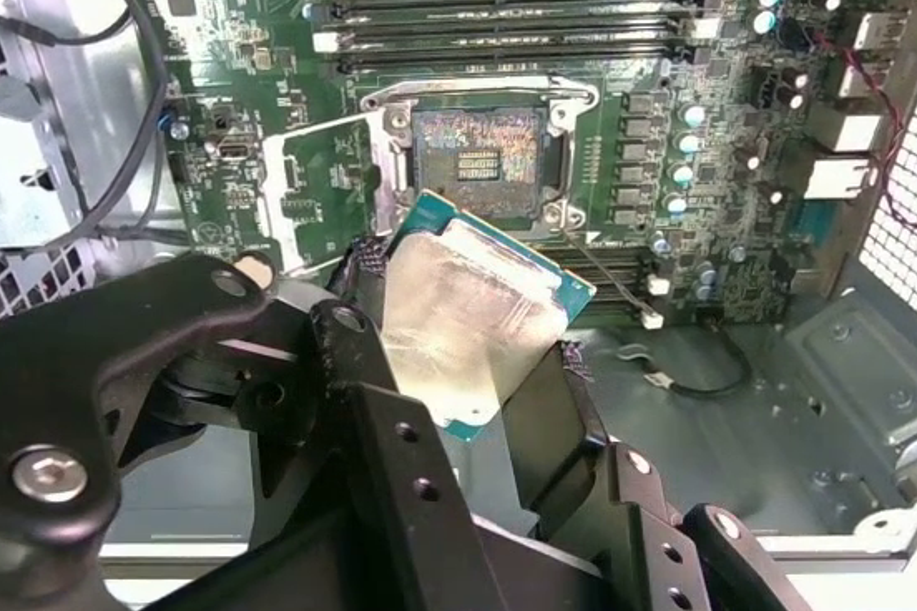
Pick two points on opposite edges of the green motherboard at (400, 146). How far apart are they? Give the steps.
Physical size ~ 28.5 cm
Edge pixels: (168, 146), (813, 146)
Size in pixels = 813 - 168 = 645 px
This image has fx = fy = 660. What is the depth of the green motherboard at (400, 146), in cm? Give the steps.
Depth = focal length * physical size / size in pixels = 660 * 28.5 / 645 = 29.2 cm
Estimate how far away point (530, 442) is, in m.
0.139
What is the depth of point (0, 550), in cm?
5.8
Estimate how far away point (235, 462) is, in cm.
27.8
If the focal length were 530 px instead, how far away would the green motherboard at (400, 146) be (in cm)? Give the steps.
Depth = focal length * physical size / size in pixels = 530 * 28.5 / 645 = 23.4 cm
